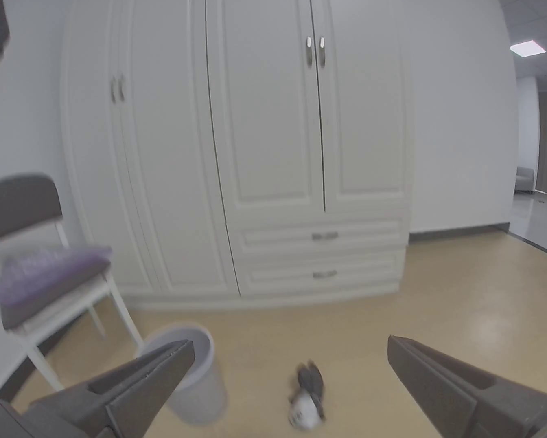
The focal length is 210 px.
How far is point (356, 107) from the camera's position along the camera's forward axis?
2.339 ft

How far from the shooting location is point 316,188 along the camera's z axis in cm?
80.6

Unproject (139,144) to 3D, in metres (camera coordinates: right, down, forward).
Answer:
(-0.546, -0.307, 0.765)

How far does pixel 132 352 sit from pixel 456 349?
4.318 ft

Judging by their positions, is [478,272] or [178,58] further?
[478,272]

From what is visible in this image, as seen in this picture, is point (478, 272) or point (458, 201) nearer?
point (478, 272)

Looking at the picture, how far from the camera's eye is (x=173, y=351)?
0.230ft

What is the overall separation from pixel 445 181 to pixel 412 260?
697 mm

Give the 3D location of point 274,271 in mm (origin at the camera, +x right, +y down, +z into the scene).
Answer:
(4, 229, 908)

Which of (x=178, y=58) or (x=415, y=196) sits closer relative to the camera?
(x=178, y=58)

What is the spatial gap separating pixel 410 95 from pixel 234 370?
1.24 m

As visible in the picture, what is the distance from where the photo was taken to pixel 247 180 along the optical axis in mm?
803

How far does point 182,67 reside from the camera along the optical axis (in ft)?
2.23

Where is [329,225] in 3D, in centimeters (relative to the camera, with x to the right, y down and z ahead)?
(22.7, 2.3, 83.9)

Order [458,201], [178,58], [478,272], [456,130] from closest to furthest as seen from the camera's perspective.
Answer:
[178,58] < [478,272] < [456,130] < [458,201]

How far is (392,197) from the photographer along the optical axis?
0.80 meters

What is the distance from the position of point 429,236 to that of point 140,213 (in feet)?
6.29

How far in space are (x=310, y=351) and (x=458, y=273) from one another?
1.03 m

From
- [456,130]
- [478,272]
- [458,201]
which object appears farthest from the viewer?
[458,201]

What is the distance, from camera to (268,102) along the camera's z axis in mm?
720

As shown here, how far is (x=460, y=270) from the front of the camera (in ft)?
3.25

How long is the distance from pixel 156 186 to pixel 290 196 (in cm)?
55.0

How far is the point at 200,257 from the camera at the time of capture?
2.951ft
